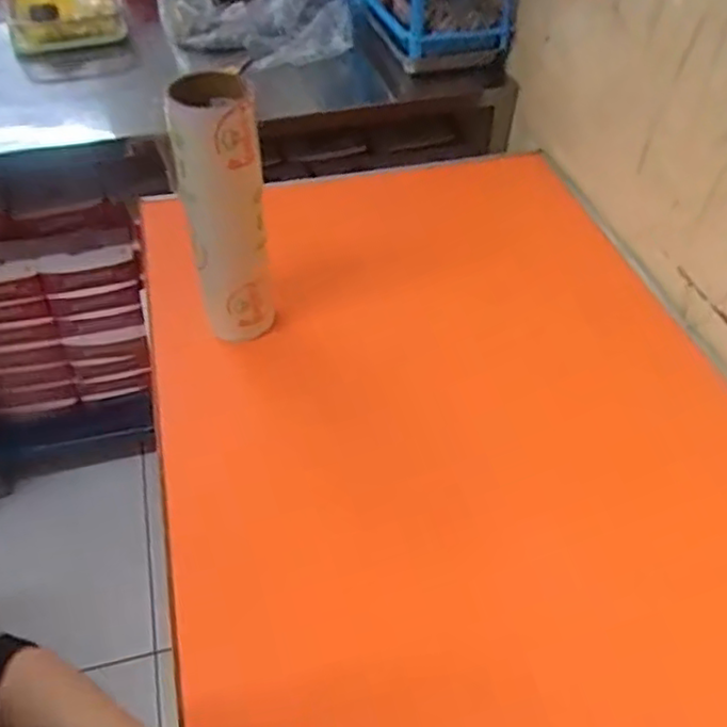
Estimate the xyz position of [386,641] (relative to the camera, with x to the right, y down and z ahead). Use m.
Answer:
(0.033, 0.396, 0.995)

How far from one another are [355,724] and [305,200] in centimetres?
79.1

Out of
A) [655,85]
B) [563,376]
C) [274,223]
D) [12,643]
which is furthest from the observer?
[274,223]

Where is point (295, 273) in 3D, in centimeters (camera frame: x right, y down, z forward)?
(-11.1, -14.8, 114.8)

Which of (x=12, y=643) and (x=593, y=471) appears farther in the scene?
(x=593, y=471)

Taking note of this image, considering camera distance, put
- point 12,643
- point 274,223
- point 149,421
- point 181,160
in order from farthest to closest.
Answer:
1. point 149,421
2. point 274,223
3. point 181,160
4. point 12,643

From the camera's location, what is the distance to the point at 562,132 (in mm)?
1200

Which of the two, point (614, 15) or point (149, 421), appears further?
point (149, 421)

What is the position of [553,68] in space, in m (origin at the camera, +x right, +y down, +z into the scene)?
(0.320, -0.496, 1.174)

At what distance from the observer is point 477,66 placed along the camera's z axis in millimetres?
1264

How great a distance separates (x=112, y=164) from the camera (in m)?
1.227

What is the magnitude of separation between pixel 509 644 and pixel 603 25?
896 millimetres

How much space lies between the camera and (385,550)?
101.4 centimetres

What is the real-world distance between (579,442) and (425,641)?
355mm

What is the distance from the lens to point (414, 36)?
4.076 ft

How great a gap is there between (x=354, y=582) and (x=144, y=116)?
2.936 ft

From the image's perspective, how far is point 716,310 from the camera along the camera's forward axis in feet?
2.918

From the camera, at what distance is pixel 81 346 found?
1479 millimetres

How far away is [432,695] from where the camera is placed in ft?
3.168

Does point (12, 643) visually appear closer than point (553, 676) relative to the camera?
Yes

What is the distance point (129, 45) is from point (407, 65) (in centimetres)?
50.8

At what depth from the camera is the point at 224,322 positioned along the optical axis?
2.911 ft

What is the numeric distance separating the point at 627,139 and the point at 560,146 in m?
0.183
